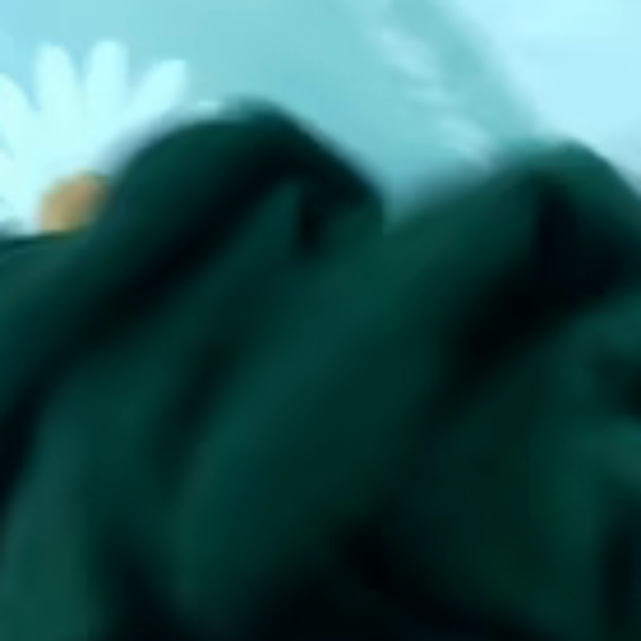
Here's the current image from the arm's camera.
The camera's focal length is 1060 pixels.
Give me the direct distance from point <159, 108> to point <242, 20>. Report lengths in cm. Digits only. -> 3.9
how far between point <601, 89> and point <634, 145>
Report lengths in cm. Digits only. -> 1.9
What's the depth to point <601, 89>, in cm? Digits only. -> 32.3
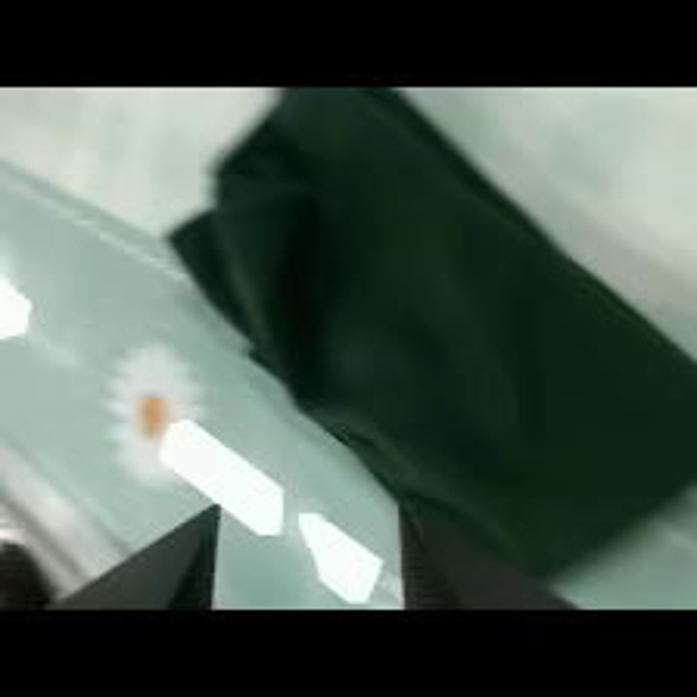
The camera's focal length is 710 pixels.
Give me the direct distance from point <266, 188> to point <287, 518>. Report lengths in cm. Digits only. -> 22.3
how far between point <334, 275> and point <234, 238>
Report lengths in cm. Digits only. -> 6.8
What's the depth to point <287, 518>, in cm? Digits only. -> 49.8
